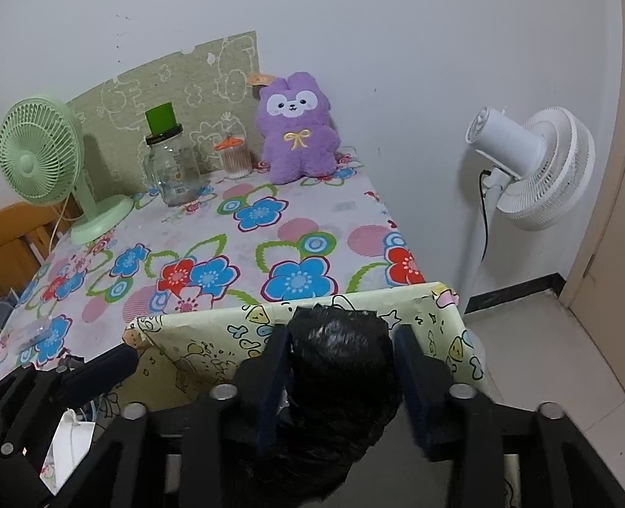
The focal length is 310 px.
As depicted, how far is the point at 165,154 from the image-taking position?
0.478 m

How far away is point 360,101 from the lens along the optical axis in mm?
587

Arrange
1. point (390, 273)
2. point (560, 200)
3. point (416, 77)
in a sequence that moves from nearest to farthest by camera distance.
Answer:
point (390, 273)
point (560, 200)
point (416, 77)

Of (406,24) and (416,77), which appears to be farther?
(416,77)

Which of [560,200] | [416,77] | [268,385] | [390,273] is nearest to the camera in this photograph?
[268,385]

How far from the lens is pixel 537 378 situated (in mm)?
798

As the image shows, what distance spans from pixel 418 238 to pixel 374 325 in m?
0.756

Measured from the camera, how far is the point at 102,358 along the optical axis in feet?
0.415

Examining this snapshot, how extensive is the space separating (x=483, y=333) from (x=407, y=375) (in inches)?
44.62

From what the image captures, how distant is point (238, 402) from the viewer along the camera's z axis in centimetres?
7.2

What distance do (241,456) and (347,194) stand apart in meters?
0.427

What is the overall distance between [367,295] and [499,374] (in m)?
1.005

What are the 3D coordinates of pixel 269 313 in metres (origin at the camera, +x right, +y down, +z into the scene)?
(-0.024, 0.033, 0.167)

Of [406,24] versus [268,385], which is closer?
[268,385]

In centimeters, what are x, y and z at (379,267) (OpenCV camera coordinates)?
(7.1, 1.5, 32.3)

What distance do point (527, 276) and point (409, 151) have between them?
0.759 m

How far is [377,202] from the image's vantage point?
42.9 centimetres

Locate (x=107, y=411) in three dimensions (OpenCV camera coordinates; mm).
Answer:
(-115, 84, 125)

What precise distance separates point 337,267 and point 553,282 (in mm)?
1225

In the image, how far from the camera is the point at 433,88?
22.48 inches

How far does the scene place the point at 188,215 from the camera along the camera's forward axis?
0.497m

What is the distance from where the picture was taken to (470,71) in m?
0.541

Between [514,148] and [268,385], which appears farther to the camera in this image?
[514,148]
